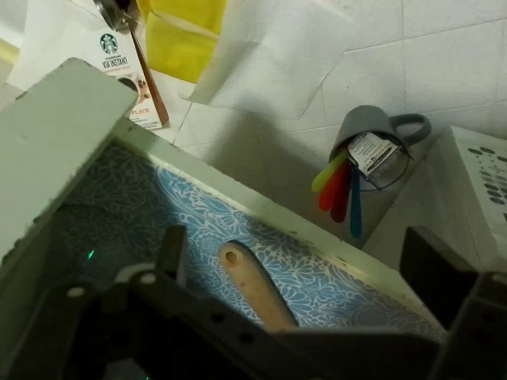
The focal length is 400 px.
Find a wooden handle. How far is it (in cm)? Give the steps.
Position in the image: (255, 286)
Opposite edges: (243, 298), (270, 277)
Size in the image = sqrt((270 - 243)^2 + (298 - 277)^2) = 34 px
Physical size ≈ 2.5 cm
Distance from the camera = focal length * physical size / size in the image = 400 * 2.5 / 34 = 29.4 cm
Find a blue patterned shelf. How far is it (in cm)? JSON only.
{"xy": [214, 212], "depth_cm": 27.1}
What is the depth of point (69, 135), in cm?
20.0
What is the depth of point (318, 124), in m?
0.608
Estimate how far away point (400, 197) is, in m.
0.636
